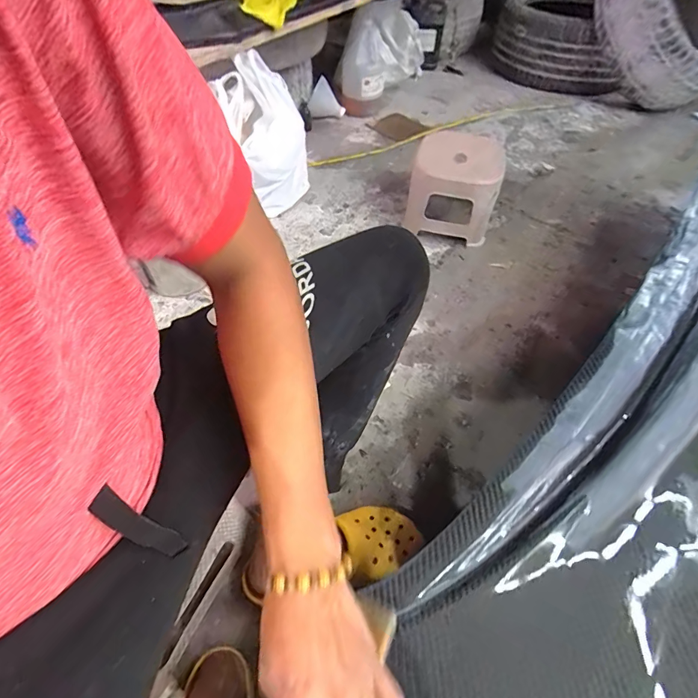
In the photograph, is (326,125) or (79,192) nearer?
(79,192)

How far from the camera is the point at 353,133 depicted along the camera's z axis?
4.854 ft

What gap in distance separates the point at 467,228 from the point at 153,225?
0.929 m

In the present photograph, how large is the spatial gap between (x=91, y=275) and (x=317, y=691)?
296mm

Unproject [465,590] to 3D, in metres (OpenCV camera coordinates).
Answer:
(0.100, 0.207, 0.342)

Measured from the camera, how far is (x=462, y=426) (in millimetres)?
756

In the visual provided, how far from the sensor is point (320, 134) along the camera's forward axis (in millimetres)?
1477

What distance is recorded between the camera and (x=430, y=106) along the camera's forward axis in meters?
1.700

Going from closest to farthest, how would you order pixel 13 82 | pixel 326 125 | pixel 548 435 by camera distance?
pixel 13 82, pixel 548 435, pixel 326 125

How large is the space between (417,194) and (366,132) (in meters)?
0.607

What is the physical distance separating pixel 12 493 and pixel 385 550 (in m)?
0.473

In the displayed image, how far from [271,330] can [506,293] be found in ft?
2.687

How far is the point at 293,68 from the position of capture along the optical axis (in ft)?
4.542

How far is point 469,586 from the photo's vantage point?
13.50 inches

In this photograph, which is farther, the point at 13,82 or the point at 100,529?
the point at 100,529

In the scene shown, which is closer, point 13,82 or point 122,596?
point 13,82

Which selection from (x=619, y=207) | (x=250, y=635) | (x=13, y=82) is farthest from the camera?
(x=619, y=207)

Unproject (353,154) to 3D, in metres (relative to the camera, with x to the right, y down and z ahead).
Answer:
(0.015, -0.690, 1.428)

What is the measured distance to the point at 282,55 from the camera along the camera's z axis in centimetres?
135.1

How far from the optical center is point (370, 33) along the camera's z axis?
144.3 cm

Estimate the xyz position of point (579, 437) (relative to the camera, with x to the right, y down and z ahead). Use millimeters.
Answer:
(245, 94, 424)

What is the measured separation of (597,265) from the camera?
105.8cm

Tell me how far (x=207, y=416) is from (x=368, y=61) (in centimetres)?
154.4
